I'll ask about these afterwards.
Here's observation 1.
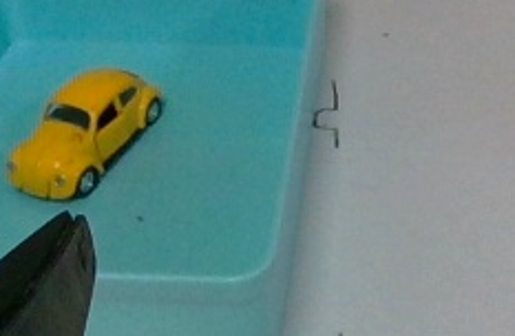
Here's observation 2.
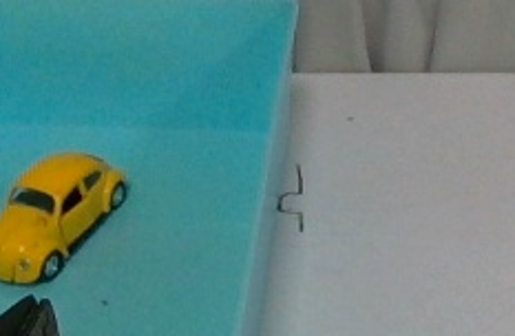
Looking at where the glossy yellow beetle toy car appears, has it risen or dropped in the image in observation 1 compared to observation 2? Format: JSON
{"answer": "risen"}

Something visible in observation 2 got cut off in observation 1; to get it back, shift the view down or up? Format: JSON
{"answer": "up"}

